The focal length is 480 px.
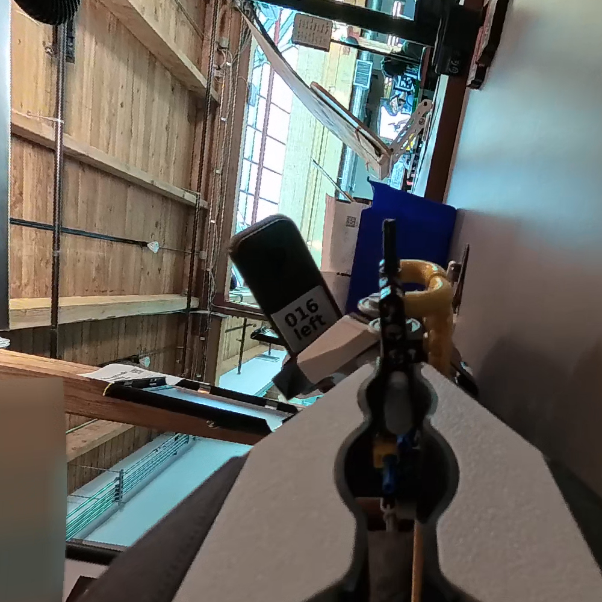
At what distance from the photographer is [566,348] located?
0.151 meters

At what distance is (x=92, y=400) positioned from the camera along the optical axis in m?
2.172

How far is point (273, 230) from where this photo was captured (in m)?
0.322

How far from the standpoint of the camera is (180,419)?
6.905ft

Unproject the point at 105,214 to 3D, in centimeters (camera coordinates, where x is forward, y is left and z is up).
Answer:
(522.8, 169.3, 66.0)

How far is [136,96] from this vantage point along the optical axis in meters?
5.588

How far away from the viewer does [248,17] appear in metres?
1.315

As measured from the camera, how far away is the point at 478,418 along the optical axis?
3.81 inches

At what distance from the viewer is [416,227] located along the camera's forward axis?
555 millimetres

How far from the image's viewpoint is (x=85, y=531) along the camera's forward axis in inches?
169.73

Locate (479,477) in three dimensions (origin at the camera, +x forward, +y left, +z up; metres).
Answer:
(0.080, -0.033, -0.033)
